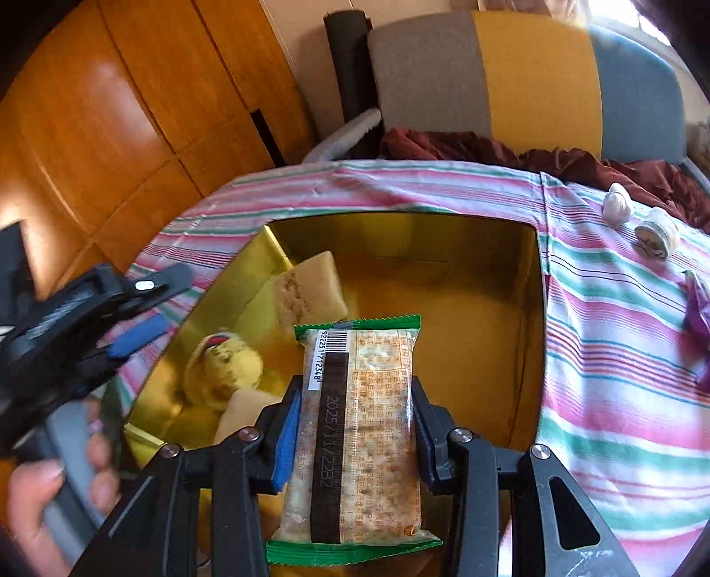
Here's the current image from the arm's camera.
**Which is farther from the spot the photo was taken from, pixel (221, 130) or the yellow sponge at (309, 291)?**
The more distant is pixel (221, 130).

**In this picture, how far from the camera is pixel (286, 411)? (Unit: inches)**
Its depth is about 3.6 inches.

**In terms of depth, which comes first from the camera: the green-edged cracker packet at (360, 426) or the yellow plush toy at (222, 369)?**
That would be the green-edged cracker packet.

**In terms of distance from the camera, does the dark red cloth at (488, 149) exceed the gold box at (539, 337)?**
Yes.

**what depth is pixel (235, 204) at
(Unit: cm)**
The depth is 52.1 centimeters.

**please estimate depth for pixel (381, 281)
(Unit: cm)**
Roughly 24.9 centimeters.

